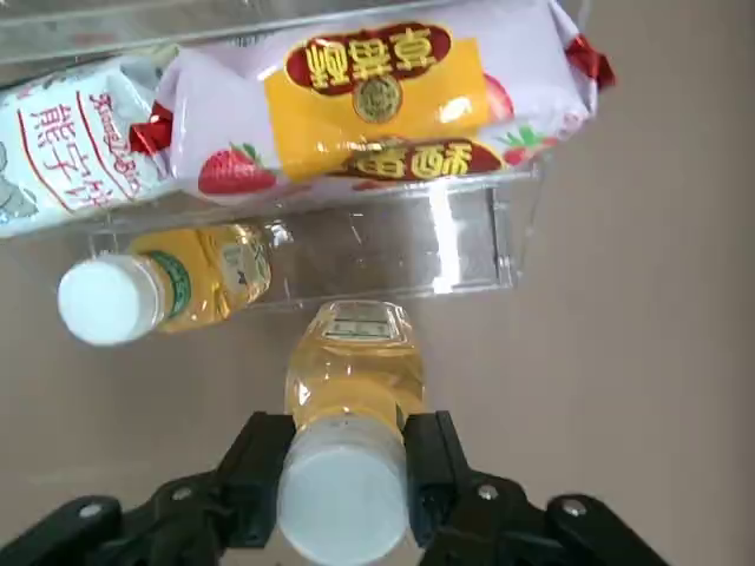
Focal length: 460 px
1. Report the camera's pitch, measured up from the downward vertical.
About 9 deg
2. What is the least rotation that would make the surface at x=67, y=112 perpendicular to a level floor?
About 84 deg
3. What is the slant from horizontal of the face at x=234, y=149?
About 4 deg
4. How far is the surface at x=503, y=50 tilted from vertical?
About 74 deg
